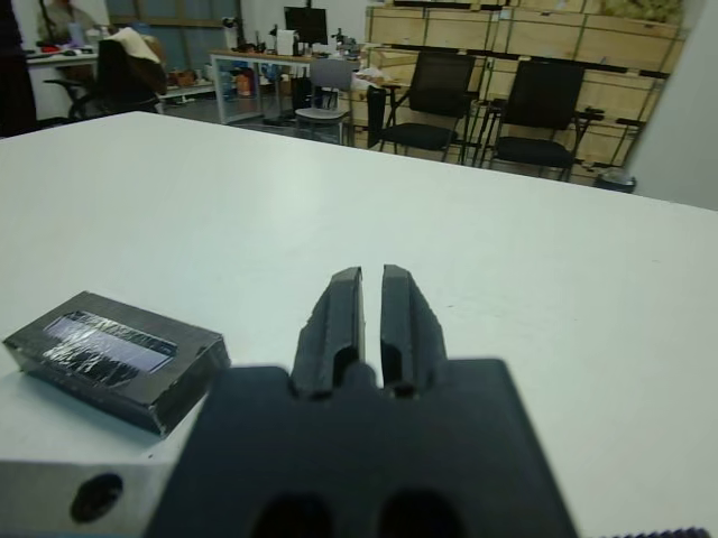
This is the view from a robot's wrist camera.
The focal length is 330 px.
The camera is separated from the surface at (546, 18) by 201.9cm.
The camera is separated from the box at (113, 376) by 17.5cm.
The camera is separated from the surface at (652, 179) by 207.4cm.
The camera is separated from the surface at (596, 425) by 19.5cm.
